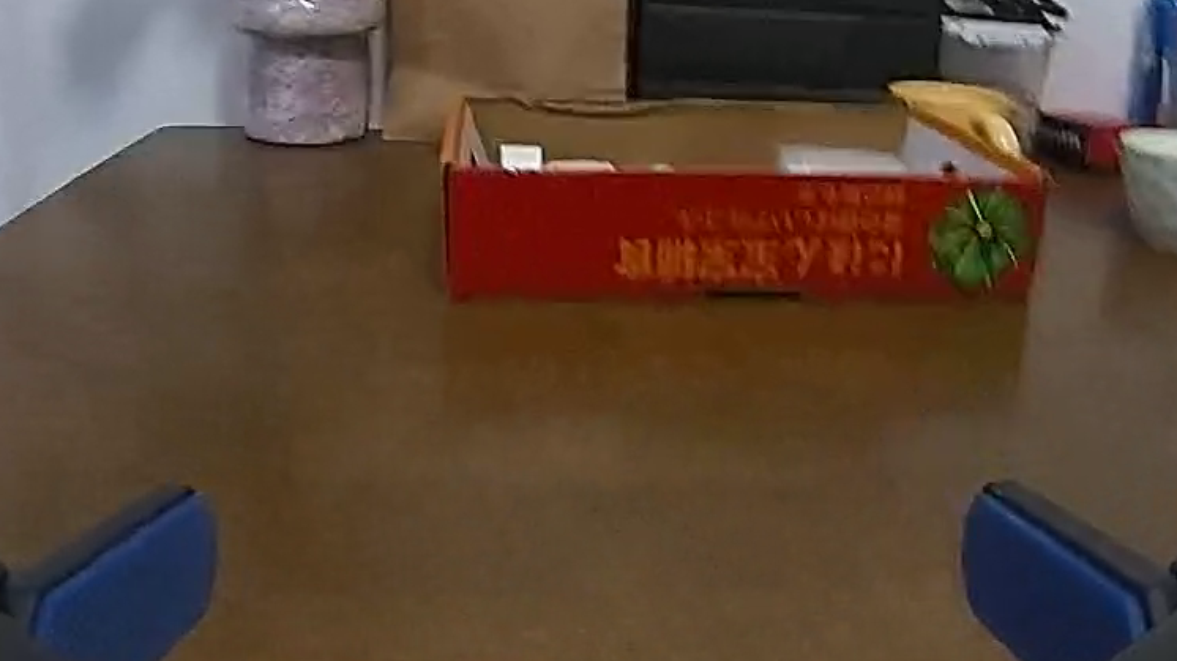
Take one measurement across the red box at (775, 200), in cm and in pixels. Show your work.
Real size ~ 32.3 cm
Endpoints: (443, 199), (1043, 201)
Size in the image = sqrt((1043 - 443)**2 + (201 - 199)**2) = 600 px
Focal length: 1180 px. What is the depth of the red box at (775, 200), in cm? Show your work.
Depth = focal length * real size / size in the image = 1180 * 32.3 / 600 = 63.5 cm
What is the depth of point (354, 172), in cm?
86.6
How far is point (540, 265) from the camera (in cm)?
60.0
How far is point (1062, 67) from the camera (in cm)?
107.4
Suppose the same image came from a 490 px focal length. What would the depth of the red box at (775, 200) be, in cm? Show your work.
Depth = focal length * real size / size in the image = 490 * 32.3 / 600 = 26.4 cm
